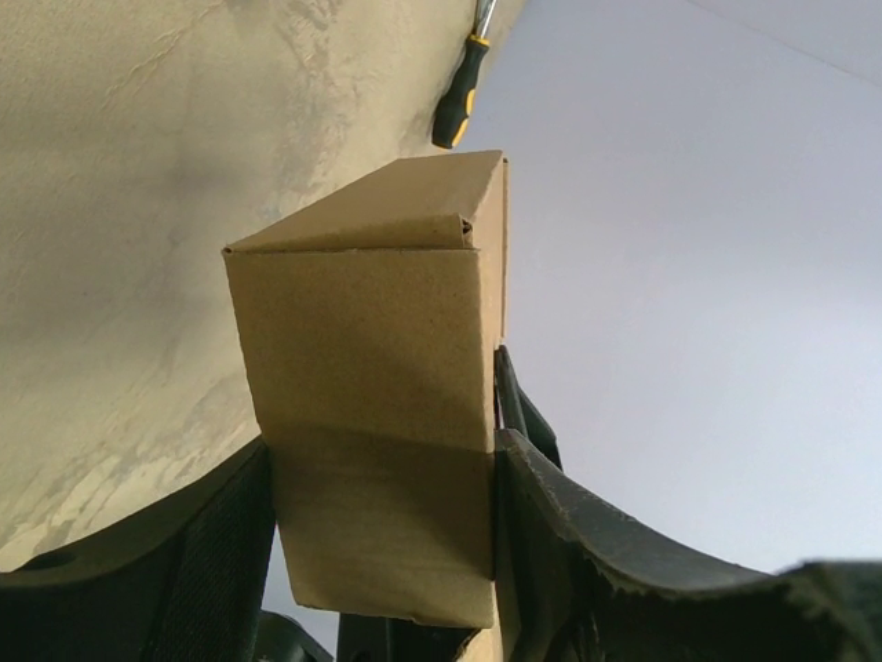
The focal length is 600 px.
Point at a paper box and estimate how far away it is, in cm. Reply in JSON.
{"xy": [368, 282], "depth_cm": 10.9}
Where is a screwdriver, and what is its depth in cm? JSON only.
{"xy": [452, 111], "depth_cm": 54.1}
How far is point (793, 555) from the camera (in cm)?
68.5
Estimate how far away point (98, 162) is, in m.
0.197
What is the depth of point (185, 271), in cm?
28.6
